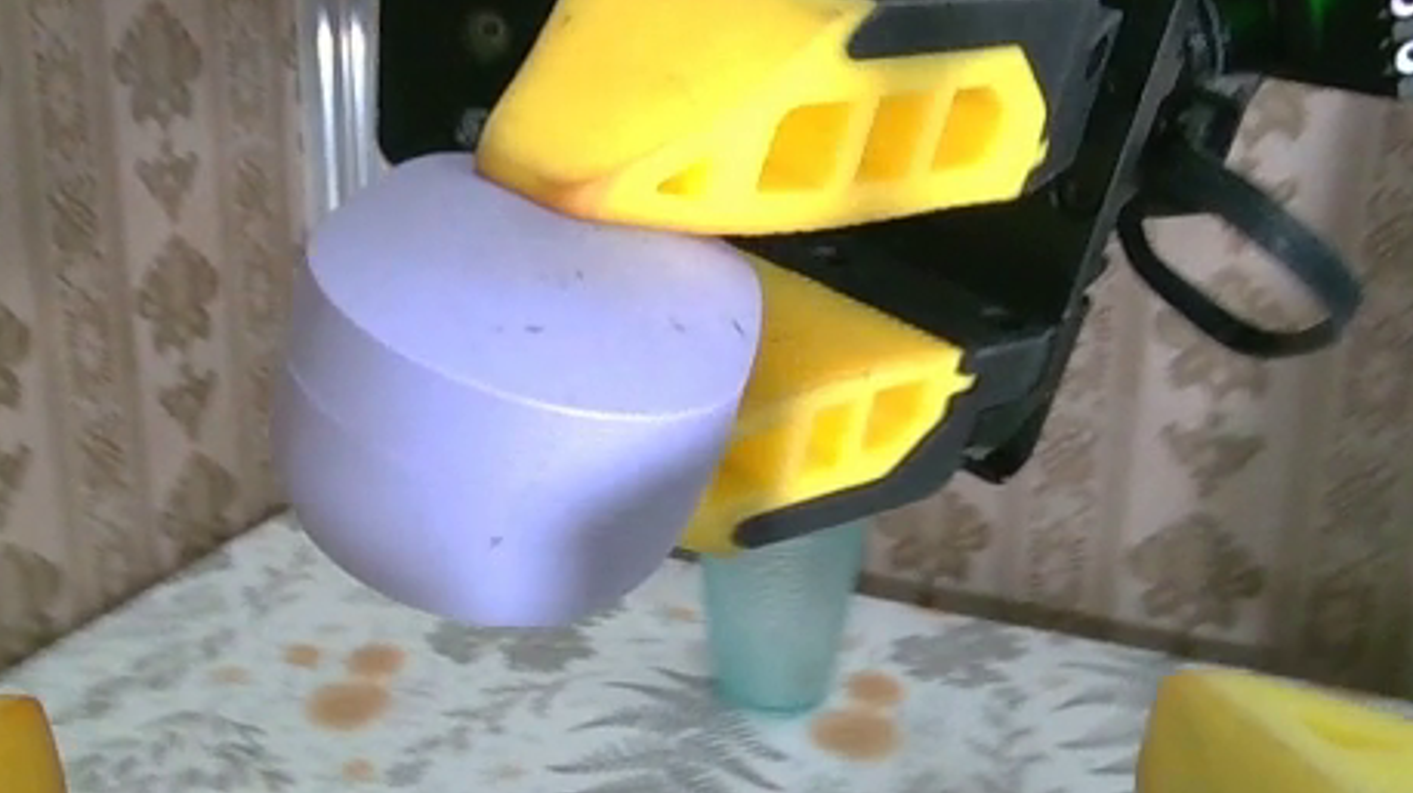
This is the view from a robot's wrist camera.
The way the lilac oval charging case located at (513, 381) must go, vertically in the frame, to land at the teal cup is down.
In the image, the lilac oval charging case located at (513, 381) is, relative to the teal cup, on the left.
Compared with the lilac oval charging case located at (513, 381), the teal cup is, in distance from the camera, farther.
